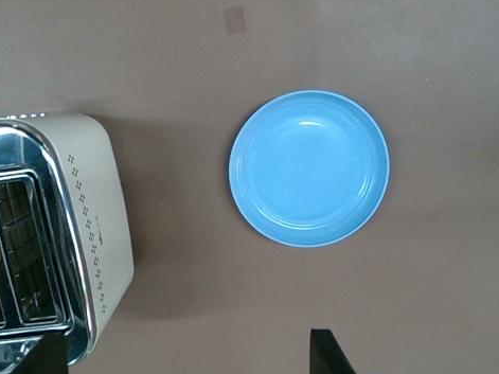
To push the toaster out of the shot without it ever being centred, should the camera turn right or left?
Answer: right
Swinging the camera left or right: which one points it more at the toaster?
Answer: left
